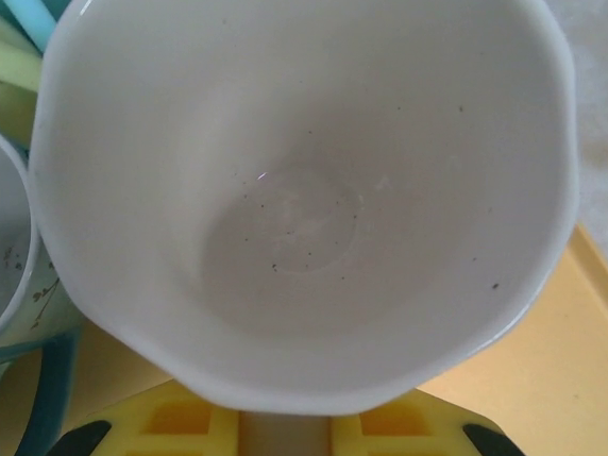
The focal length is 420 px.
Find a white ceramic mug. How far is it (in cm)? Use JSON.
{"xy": [303, 172], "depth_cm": 13.8}
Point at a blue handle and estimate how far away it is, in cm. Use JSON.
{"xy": [27, 10], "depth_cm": 17.3}
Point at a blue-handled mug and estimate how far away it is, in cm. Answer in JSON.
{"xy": [12, 308], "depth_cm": 11.1}
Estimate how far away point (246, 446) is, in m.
0.064
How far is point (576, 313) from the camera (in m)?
0.218
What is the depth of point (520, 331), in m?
0.216
